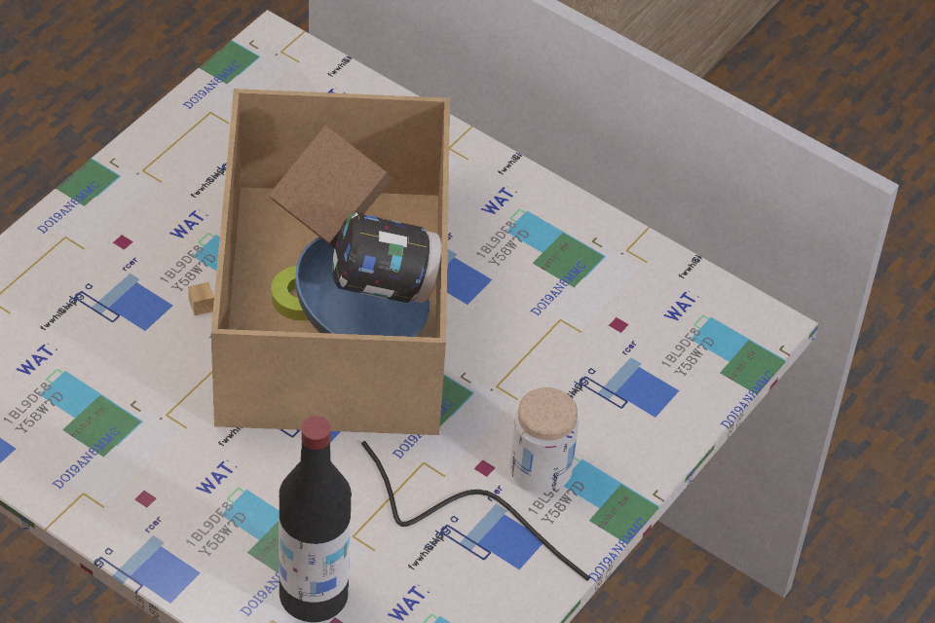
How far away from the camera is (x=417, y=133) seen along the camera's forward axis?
10.331 ft

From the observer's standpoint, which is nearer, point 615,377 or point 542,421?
point 542,421

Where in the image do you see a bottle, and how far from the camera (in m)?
[314,530], 2.690 m

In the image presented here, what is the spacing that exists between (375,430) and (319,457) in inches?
14.25

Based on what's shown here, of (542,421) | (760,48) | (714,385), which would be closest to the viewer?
(542,421)

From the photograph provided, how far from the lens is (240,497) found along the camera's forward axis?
2.925 metres

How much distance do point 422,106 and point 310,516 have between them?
2.105 ft

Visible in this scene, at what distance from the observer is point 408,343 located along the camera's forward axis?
9.409ft

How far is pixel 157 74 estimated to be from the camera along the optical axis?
171.07 inches

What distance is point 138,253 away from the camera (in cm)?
315.0

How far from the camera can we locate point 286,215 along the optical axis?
10.495ft

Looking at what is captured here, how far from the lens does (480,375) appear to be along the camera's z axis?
3057 mm

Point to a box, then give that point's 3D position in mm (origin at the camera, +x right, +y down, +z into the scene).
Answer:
(329, 185), at (-160, -147, 3005)

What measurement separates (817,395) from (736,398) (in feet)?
1.211

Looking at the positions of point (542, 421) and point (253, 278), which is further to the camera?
point (253, 278)

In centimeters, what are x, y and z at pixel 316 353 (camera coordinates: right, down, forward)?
(-16.9, 4.7, 288.4)

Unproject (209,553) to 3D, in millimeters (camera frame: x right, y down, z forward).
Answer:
(-286, 269, 2875)

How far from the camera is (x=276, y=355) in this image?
2.887 meters

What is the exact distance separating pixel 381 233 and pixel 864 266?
2.095 feet
